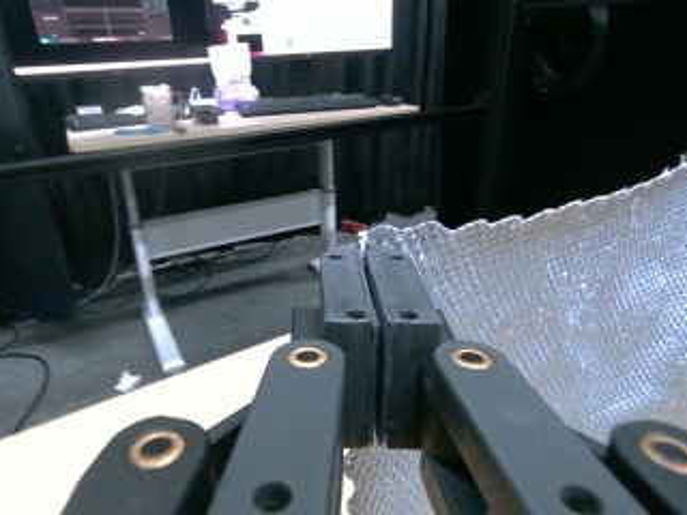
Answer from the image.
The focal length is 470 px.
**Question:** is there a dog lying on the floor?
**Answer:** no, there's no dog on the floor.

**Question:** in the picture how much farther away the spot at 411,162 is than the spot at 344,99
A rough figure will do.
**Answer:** About 1.0 meters

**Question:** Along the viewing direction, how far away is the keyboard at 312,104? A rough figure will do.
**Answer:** About 1.4 meters

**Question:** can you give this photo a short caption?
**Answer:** robot gripper beside a silvery textured sheet

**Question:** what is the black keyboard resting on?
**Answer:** the keyboard is on the desk in the background, below the monitors.

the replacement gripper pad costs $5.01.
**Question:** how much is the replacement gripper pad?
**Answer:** the replacement gripper pad is $5.01.

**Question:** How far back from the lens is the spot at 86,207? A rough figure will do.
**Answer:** About 1.7 meters

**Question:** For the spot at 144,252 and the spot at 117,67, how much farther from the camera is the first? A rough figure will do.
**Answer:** About 0.2 meters

